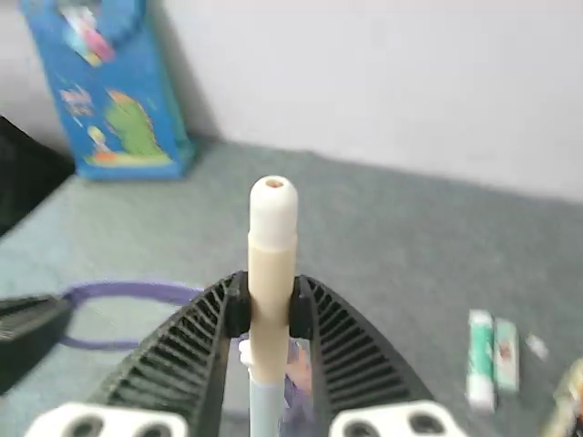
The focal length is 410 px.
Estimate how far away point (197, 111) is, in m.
0.66
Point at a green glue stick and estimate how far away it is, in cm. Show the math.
Position in the image: (480, 395)
Opposite edges: (480, 310), (480, 410)
Size in the image = 410 - 310 = 100 px
Real size: about 9.0 cm
Depth = focal length * real size / size in the image = 410 * 9.0 / 100 = 36.9 cm
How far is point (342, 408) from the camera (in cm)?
8.2
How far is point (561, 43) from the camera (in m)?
0.37
